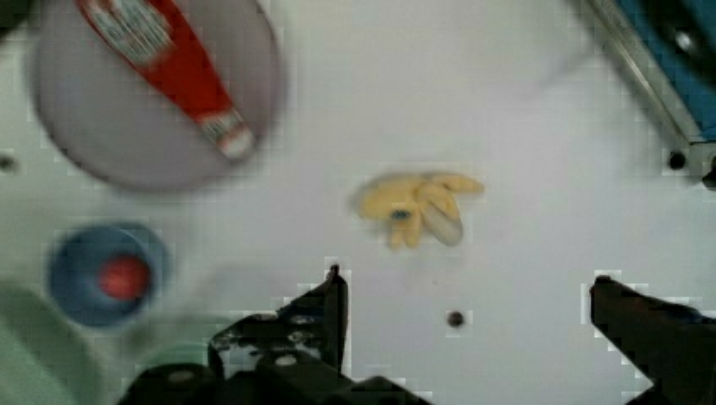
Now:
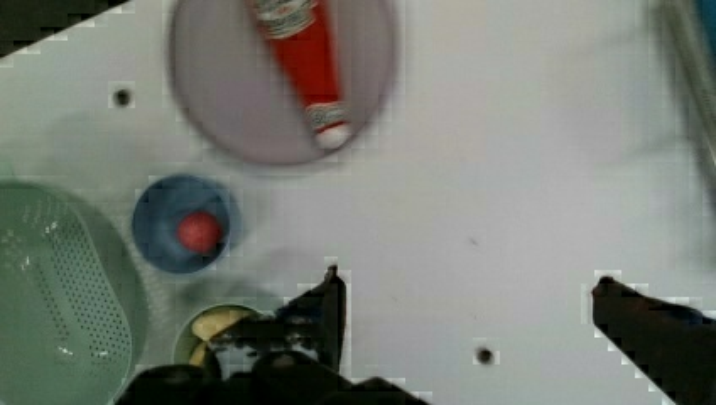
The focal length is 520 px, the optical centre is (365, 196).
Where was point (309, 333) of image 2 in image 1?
on the gripper
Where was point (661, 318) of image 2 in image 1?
on the gripper
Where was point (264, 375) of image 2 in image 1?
on the gripper
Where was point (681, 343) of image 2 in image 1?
on the gripper
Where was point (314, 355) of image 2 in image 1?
on the gripper
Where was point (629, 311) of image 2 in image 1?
on the gripper
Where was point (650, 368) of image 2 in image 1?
on the gripper
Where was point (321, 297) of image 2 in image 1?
on the gripper
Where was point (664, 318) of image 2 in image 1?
on the gripper
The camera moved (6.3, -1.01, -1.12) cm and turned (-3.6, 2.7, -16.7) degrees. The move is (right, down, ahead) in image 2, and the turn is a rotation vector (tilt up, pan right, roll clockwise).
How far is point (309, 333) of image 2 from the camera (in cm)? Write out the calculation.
Match in image 1: it moves with the camera, so can't triangulate
Estimated depth ≈ 11.6 cm
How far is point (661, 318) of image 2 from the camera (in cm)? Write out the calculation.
Match in image 1: it moves with the camera, so can't triangulate
Estimated depth ≈ 13.5 cm
